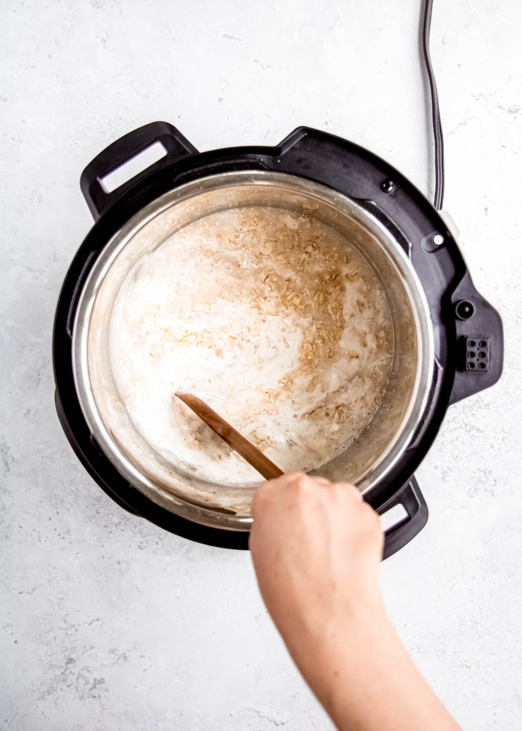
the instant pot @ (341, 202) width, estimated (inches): 12
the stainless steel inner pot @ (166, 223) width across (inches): 10
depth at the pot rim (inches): 18
